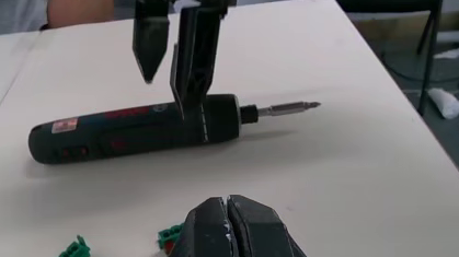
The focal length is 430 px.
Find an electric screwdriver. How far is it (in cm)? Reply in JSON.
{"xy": [156, 127], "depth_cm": 32.5}
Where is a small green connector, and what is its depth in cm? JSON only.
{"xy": [165, 234], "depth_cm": 26.1}
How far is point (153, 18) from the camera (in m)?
0.285
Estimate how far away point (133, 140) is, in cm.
33.0
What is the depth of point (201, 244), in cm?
7.3
